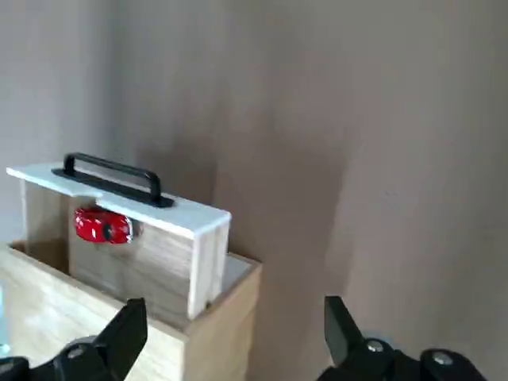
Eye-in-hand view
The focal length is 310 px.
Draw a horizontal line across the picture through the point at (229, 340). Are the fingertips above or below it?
above

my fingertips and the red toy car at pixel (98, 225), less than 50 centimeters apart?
yes

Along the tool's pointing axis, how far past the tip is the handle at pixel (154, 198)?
21.5 centimeters

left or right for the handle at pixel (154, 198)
left

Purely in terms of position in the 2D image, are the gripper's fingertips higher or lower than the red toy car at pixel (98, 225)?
lower

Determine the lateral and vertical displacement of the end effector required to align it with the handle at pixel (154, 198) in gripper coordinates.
11.2 centimeters to the left and 2.2 centimeters up

